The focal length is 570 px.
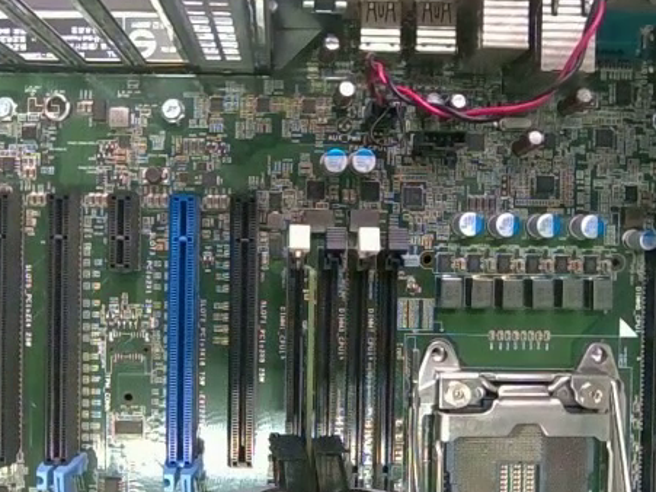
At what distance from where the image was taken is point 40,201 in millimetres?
189

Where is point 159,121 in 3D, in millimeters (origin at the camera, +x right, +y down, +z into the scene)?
(-58, -43, 193)

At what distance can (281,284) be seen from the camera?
19.7 centimetres

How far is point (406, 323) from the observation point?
201 millimetres

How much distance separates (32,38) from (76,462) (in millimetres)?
136

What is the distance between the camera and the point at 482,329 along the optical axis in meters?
0.203

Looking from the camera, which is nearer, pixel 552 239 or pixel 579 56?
pixel 579 56

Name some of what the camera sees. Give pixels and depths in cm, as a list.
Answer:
- empty processor socket (517,446): 20.2 cm

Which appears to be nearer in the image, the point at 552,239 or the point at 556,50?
the point at 556,50

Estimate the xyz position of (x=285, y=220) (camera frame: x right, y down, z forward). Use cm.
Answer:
(-1.5, -0.9, 19.7)

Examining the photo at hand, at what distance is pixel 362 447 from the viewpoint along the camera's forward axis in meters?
0.199

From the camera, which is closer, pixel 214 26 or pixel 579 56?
pixel 579 56

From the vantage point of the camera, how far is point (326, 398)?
0.649 feet

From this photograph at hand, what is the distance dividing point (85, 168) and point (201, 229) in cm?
4.5

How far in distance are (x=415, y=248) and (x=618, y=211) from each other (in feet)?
0.239

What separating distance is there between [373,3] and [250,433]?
0.146 metres

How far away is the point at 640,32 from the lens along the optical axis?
201mm

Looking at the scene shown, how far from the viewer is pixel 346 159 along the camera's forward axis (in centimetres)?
19.0
